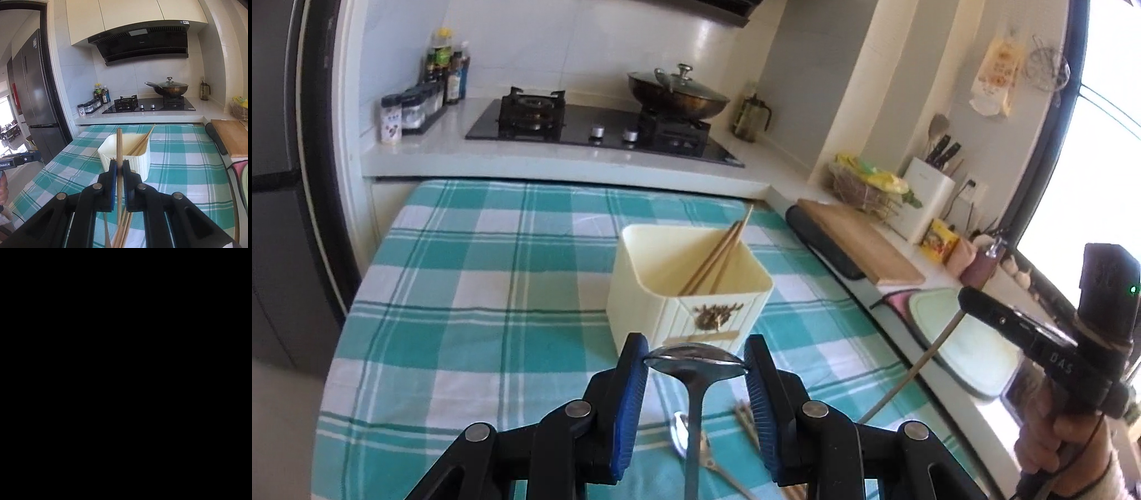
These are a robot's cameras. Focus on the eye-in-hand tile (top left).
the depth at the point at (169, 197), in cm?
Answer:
about 6.7 cm
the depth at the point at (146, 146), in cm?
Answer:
about 36.5 cm
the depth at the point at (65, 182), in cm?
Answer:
about 39.6 cm
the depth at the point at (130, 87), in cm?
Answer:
about 128.9 cm
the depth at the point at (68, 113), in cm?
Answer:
about 91.7 cm
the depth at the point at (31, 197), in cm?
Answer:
about 30.3 cm
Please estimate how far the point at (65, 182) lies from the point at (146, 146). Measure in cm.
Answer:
about 35.4 cm
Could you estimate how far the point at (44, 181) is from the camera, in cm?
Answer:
about 39.8 cm
